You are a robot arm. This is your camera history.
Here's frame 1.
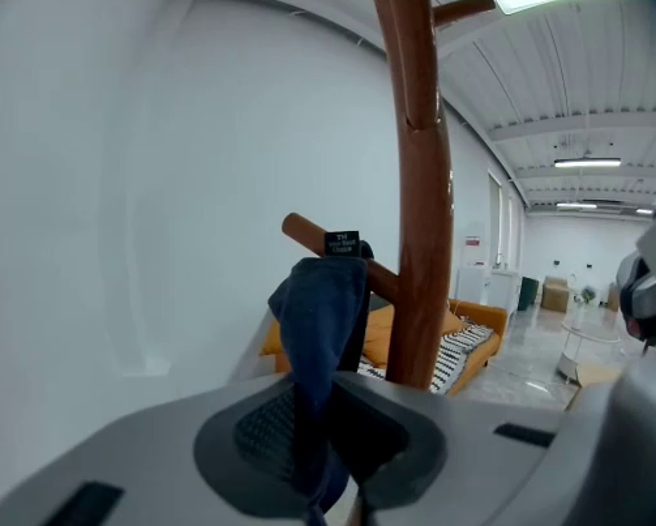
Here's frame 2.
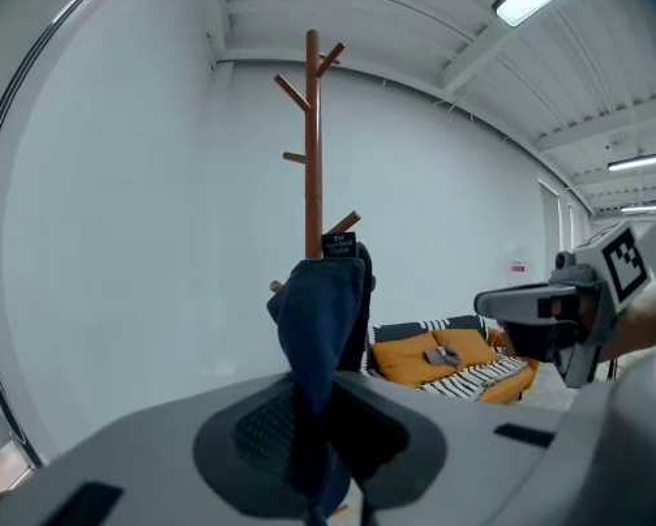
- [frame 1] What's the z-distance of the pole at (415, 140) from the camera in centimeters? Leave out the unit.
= 10.2
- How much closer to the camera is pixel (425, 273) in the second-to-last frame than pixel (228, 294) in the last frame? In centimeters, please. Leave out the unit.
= 99.1
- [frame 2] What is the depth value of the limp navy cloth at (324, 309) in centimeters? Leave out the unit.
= 9.5
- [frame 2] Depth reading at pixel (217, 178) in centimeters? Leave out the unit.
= 107.0
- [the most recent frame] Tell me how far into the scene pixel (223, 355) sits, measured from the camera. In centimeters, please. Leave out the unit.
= 107.8
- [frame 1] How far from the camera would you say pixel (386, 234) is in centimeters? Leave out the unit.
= 133.8
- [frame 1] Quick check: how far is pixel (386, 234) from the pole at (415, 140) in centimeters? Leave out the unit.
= 129.2
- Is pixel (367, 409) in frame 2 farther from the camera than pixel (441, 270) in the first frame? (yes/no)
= no
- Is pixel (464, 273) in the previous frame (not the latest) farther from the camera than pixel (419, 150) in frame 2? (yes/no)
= yes
